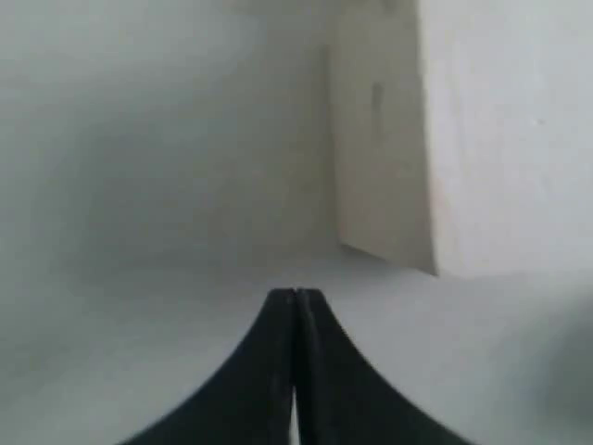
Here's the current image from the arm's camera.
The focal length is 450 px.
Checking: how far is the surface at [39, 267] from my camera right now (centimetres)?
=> 16.1cm
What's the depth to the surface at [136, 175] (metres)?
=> 0.167m
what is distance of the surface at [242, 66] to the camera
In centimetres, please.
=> 17.5cm
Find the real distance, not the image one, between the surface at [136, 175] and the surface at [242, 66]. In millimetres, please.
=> 57mm
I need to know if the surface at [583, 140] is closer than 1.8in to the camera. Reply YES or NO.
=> NO
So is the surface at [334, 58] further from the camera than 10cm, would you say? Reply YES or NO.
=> YES
